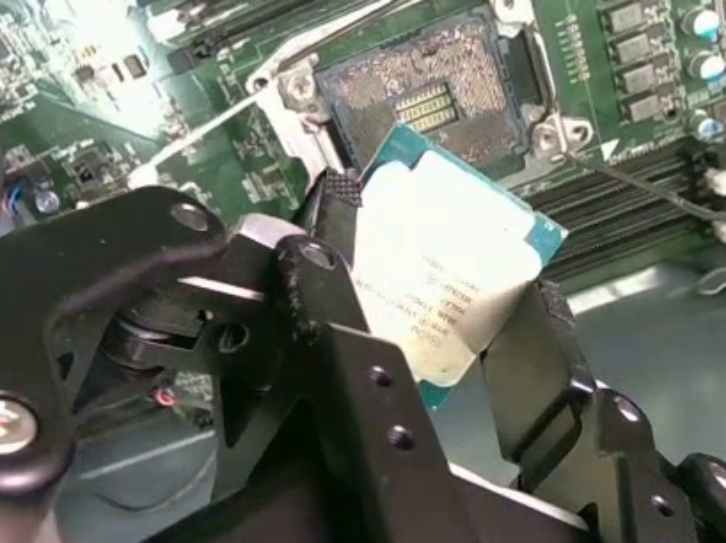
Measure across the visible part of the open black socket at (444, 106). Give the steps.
Physical size ~ 6.9 cm
Endpoints: (341, 140), (539, 76)
Size in the image = sqrt((539 - 341)**2 + (140 - 76)**2) = 208 px
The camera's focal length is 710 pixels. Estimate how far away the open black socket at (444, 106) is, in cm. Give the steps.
Depth = focal length * physical size / size in the image = 710 * 6.9 / 208 = 23.6 cm
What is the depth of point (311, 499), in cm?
7.7
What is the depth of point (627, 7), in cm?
21.9
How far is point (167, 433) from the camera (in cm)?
31.0
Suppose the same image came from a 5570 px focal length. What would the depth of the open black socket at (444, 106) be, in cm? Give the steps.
Depth = focal length * physical size / size in the image = 5570 * 6.9 / 208 = 184.8 cm
